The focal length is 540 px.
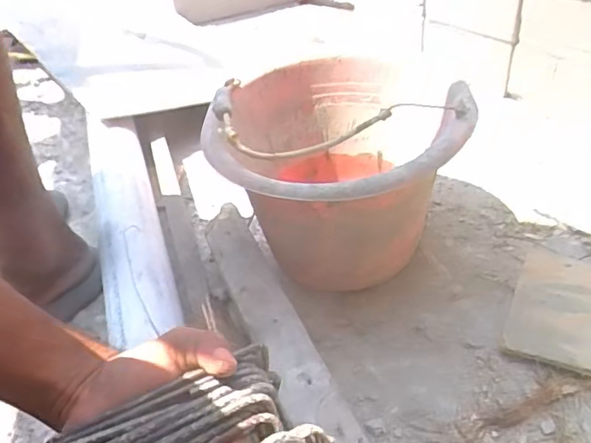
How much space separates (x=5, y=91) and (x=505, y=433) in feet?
1.686

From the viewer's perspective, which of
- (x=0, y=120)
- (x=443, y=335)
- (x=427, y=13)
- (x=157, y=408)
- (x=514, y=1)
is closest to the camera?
(x=157, y=408)

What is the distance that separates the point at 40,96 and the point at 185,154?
1.303 feet

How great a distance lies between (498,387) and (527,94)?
23.97 inches

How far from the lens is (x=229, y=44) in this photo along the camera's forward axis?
1356 mm

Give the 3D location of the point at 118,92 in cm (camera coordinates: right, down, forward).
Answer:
(-33.7, -24.6, 102.7)

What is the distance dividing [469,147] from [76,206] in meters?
0.720

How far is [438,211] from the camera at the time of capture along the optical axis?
709 millimetres

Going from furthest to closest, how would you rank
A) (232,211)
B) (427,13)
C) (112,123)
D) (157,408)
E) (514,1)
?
(427,13), (514,1), (112,123), (232,211), (157,408)

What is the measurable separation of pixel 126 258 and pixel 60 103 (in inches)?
23.66

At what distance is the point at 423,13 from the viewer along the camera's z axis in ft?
3.501

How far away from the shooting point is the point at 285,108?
672 mm

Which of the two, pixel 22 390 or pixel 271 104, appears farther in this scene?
pixel 271 104

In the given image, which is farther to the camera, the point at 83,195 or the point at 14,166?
the point at 83,195

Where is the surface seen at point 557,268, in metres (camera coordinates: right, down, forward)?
(0.287, 0.051, 0.590)

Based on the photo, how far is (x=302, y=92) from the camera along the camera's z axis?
67.4cm

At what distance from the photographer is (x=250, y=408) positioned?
32.9 cm

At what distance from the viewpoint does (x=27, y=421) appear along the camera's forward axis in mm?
521

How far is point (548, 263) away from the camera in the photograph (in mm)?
602

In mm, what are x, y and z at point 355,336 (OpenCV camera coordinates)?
(62, 121, 563)

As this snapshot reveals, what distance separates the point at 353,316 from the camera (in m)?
0.582

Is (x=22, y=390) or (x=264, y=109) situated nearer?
(x=22, y=390)

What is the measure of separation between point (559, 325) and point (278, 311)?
27.9cm
